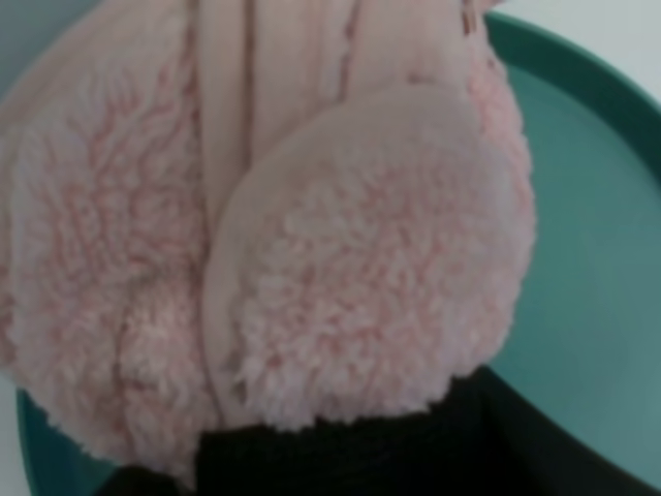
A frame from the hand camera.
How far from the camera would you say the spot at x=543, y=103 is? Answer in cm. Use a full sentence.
The camera sees the spot at x=543, y=103 at a depth of 17.7 centimetres.
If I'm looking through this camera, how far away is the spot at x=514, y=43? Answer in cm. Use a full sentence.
In this image, the depth of the spot at x=514, y=43 is roughly 17.5 centimetres.
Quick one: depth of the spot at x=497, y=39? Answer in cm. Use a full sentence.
From the viewpoint of this photo, the spot at x=497, y=39 is 17.4 centimetres away.
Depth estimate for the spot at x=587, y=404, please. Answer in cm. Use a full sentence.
The distance from the camera to the spot at x=587, y=404 is 16.5 centimetres.
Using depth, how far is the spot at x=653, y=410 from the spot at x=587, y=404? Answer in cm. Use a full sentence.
The segment joining the spot at x=653, y=410 and the spot at x=587, y=404 has a length of 1.6 centimetres.
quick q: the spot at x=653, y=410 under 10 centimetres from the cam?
No
